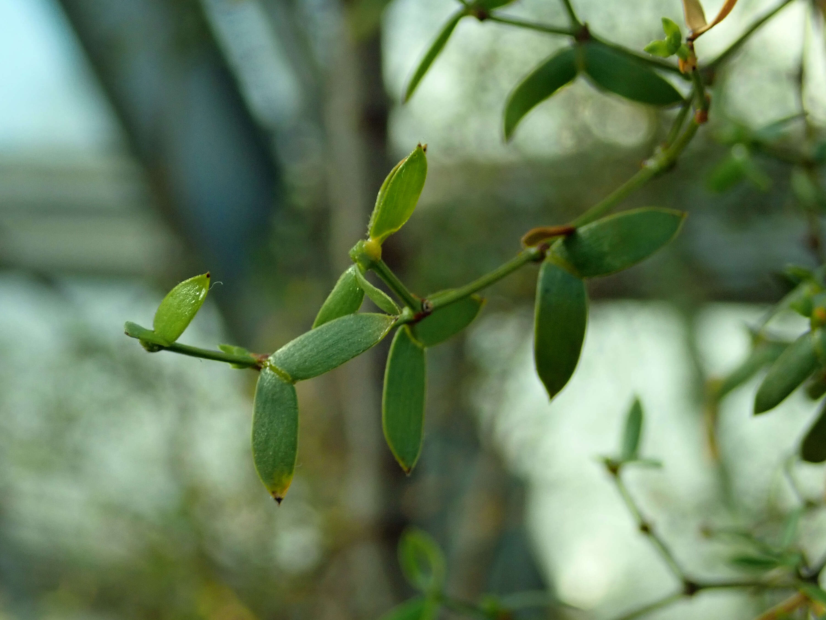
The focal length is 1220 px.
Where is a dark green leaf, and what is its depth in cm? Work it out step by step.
Pixel: (405, 398)
Endpoints: (405, 325), (405, 472)
Size in pixels = 472 - 325 = 147 px
Actual size ~ 1.4 cm
Depth = focal length * actual size / size in pixels = 1220 * 1.4 / 147 = 11.6 cm
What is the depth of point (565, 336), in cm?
11.6
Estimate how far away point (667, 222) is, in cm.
11.8
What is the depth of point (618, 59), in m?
0.136
